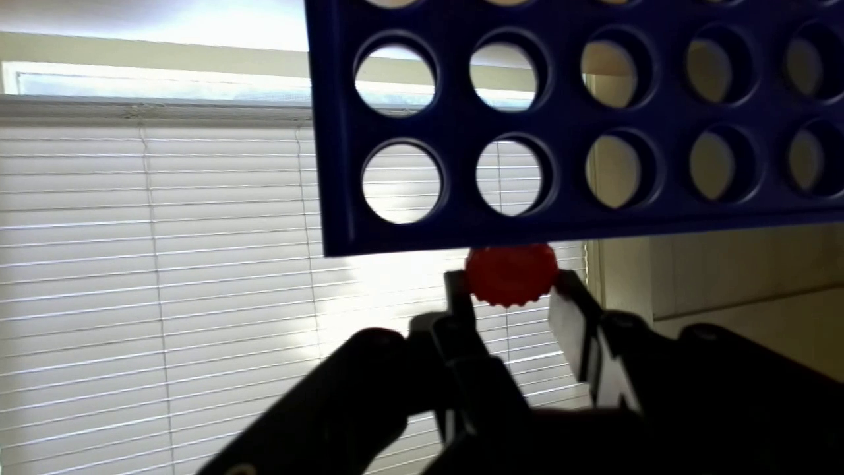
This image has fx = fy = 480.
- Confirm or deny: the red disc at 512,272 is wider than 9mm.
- yes
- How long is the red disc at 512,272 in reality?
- 30mm
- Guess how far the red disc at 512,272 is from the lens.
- 157mm
